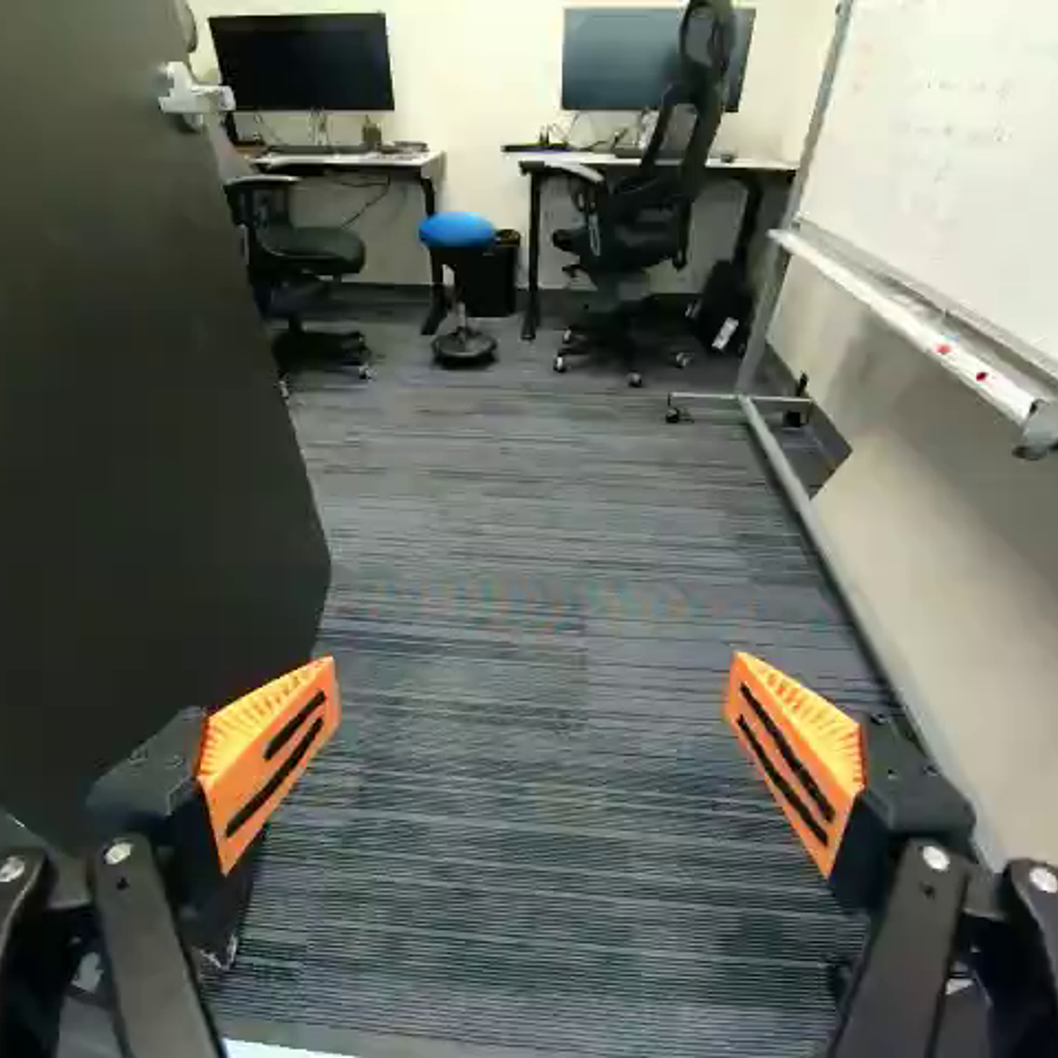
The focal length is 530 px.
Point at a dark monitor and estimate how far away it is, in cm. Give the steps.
Location: (283, 60)
Edge pixels: (219, 62), (389, 62)
Span in the image = 389 - 219 = 170 px
Actual span ≈ 80.4 cm
Distance = focal length · actual span / span in the image = 530 · 80.4 / 170 = 250.7 cm
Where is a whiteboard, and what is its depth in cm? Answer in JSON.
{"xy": [1012, 148], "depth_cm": 83.8}
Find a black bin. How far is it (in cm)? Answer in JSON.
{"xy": [488, 276], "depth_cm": 294.7}
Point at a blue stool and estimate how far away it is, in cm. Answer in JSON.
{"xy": [459, 236], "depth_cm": 214.7}
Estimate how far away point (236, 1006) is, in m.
0.77
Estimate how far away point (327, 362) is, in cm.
255.4
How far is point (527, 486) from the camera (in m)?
1.78
